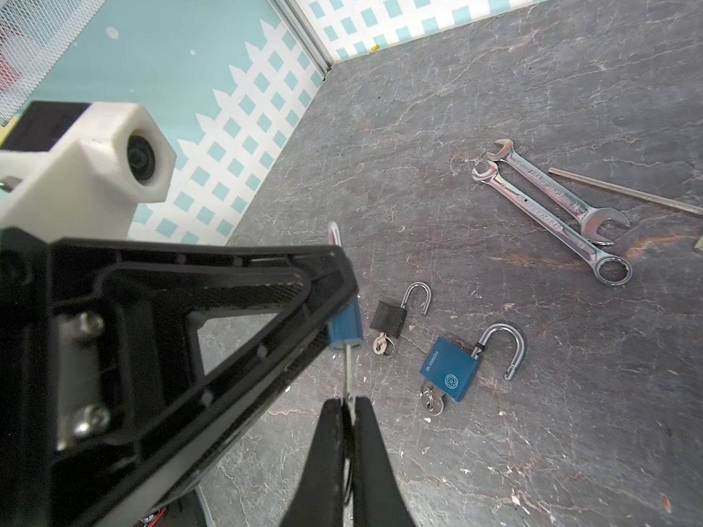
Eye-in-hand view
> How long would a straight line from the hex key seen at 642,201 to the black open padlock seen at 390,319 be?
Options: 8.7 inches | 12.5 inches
8.7 inches
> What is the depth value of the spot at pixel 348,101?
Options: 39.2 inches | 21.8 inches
21.8 inches
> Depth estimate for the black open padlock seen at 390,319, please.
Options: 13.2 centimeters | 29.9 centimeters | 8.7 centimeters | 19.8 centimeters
29.9 centimeters
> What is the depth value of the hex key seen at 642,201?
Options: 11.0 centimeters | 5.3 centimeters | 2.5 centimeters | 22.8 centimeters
22.8 centimeters
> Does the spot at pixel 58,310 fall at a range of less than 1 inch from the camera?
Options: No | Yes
No
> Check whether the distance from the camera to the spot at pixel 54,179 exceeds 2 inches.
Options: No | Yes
Yes
